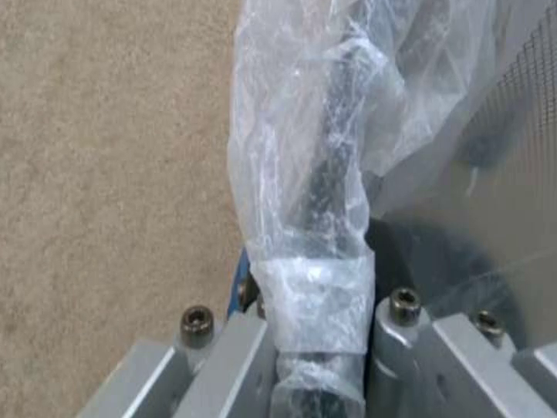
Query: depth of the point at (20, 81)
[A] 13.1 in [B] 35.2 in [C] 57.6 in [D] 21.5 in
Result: A
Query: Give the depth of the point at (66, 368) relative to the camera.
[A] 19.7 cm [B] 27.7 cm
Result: B
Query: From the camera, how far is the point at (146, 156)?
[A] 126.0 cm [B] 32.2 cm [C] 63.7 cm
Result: B
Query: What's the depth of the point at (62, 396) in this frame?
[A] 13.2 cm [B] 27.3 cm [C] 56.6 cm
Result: B
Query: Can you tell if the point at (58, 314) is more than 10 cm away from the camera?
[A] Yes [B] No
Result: A
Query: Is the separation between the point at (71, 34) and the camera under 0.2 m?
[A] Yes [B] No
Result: B
